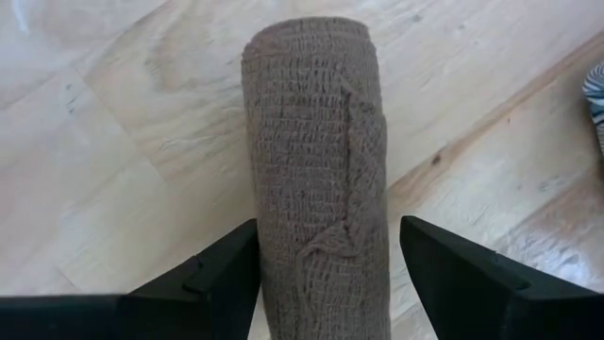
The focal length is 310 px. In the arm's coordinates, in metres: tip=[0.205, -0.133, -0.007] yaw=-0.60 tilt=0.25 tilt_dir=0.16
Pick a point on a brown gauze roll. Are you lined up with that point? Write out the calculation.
Brown gauze roll: at (316, 161)
Going straight down, the gripper lands at: (332, 225)
Offset right in the picture ≈ -0.012 m
Offset up in the picture ≈ 0.026 m
Picture right, in the arm's axes = (cos(yaw), sin(yaw)) = (cos(-0.60), sin(-0.60)) = (0.825, -0.565)
Picture up, in the arm's axes = (-sin(yaw), cos(yaw)) = (0.565, 0.825)
Move = offset right × picture right + offset up × picture up = -0.012 × (0.825, -0.565) + 0.026 × (0.565, 0.825) = (0.005, 0.028) m
Goal = tip + move = (0.205, -0.133) + (0.005, 0.028) = (0.210, -0.105) m
Distance to move = √(0.005² + 0.028²) = 0.028 m
Lined up (within 0.02 m)? 0.028 ≥ 0.02, so no
